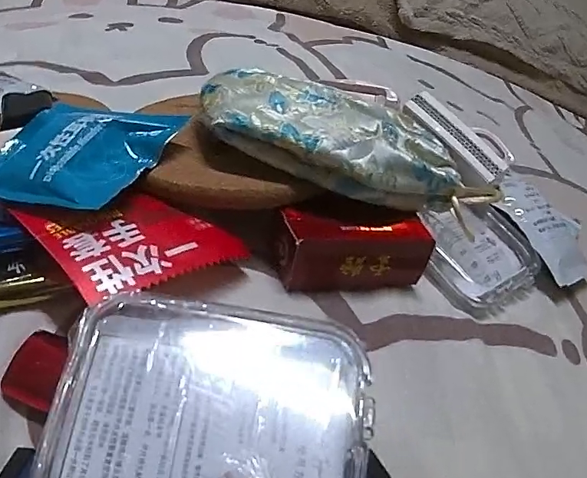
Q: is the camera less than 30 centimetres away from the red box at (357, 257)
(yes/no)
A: yes
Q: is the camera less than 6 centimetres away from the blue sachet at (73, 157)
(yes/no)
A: no
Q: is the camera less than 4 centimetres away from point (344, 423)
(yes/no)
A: no
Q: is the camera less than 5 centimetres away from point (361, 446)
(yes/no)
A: no
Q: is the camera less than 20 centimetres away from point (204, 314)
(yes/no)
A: yes
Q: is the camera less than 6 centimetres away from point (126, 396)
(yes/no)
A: no
